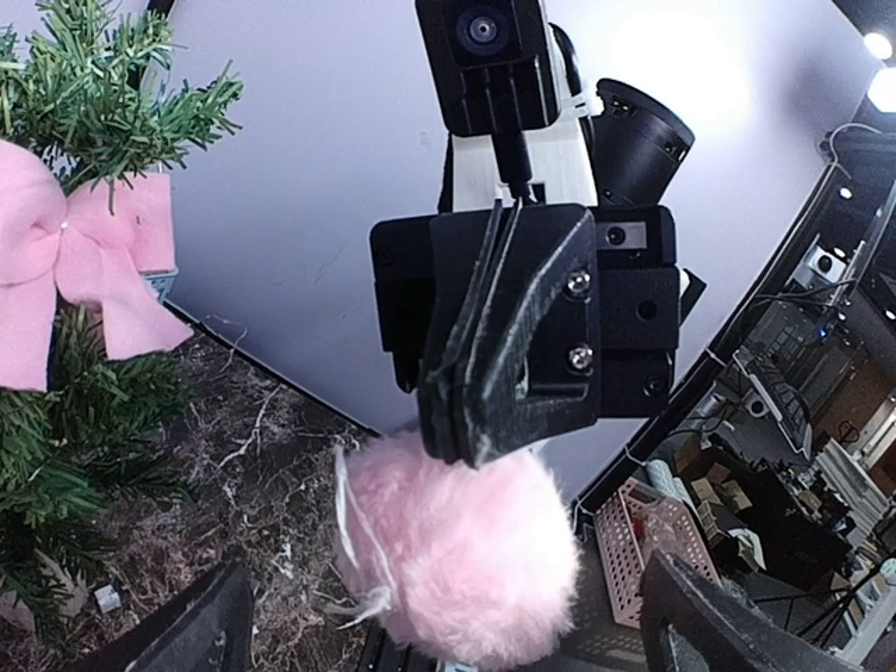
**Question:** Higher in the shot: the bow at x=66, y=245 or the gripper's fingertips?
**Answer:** the bow at x=66, y=245

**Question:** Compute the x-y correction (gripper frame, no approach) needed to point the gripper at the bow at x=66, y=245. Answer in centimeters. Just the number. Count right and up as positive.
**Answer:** [-13.0, 6.3]

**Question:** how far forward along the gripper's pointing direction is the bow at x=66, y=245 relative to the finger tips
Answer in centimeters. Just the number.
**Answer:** 6.8

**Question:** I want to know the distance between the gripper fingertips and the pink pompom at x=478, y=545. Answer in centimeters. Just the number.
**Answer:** 2.1

